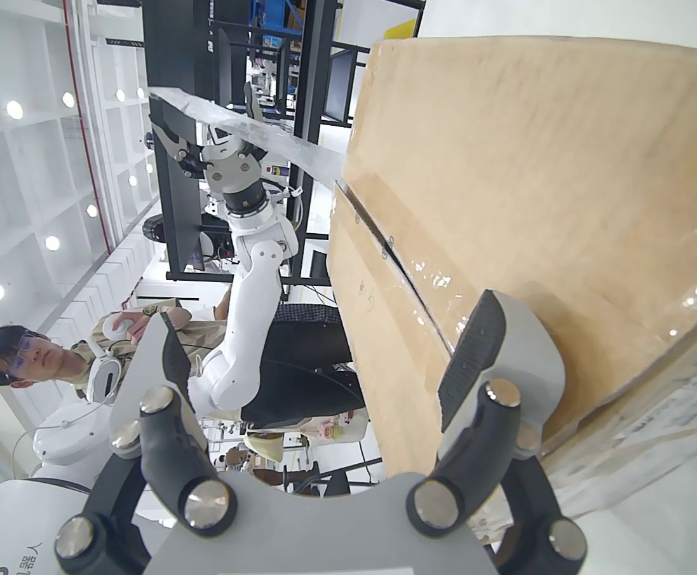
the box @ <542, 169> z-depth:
10.6cm
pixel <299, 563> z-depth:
5.4cm
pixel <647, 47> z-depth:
7.7cm
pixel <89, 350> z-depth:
92.5cm
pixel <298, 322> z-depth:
103.6cm
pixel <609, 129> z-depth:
8.9cm
